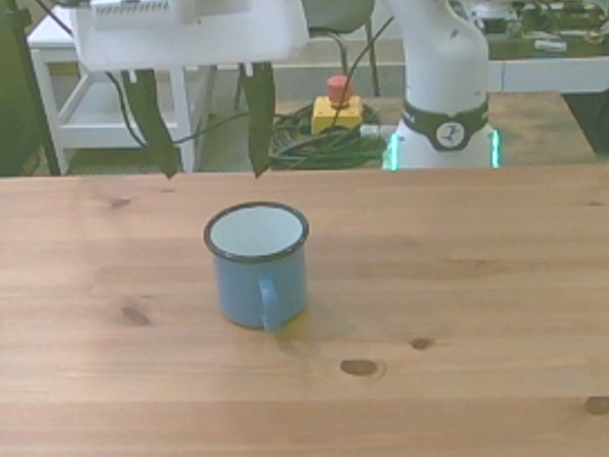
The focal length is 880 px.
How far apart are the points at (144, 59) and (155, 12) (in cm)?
4.3
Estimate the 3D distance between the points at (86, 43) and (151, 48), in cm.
6.2
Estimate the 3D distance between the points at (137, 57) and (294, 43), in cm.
13.9
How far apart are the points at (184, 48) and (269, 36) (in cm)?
7.6
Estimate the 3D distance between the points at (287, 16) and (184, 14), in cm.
8.7
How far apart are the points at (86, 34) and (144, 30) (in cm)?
5.7
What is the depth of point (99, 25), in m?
0.727
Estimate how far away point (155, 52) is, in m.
0.720
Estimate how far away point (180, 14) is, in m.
0.698
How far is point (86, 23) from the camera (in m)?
0.730
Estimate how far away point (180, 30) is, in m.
0.703
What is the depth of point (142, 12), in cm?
71.0
